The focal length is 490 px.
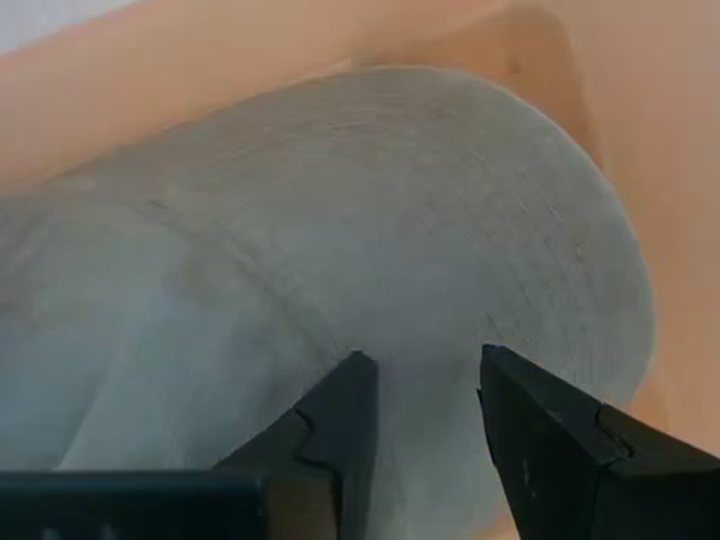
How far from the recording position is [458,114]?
4.30 inches

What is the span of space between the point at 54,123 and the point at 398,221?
11.1cm

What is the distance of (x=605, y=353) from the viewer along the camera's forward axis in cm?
11.7

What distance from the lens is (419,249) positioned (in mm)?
111

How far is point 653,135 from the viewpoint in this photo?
5.74 inches

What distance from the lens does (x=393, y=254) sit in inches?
4.35

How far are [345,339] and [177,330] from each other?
37mm

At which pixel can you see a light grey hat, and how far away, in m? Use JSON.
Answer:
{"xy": [345, 227], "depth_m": 0.109}

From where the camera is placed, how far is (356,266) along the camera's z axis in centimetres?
11.0

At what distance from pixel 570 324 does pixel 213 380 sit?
0.084 metres

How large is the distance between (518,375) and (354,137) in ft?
0.200

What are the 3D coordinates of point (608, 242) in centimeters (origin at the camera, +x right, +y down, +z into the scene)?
(6.1, -0.7, 11.6)

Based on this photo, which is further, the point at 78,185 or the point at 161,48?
the point at 161,48

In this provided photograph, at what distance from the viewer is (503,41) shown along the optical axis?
14.1 cm

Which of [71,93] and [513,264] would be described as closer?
[513,264]

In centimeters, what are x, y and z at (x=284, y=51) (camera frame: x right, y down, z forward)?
(-2.2, -6.4, 14.3)

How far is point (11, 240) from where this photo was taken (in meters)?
0.106
